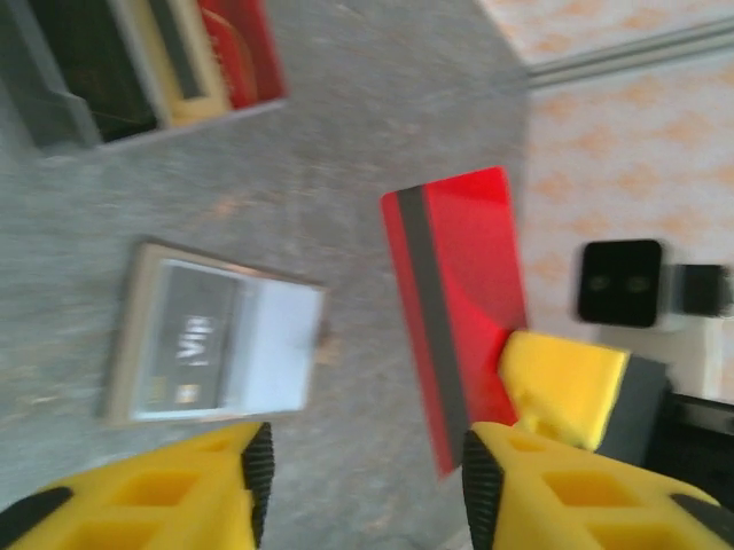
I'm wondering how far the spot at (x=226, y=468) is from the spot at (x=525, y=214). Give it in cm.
79.7 centimeters
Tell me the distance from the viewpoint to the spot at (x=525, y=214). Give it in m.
0.793 meters
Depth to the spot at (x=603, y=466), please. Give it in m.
0.070 meters
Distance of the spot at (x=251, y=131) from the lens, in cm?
31.5 centimeters
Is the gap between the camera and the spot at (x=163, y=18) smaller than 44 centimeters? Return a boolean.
true
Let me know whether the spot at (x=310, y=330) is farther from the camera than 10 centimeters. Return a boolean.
true
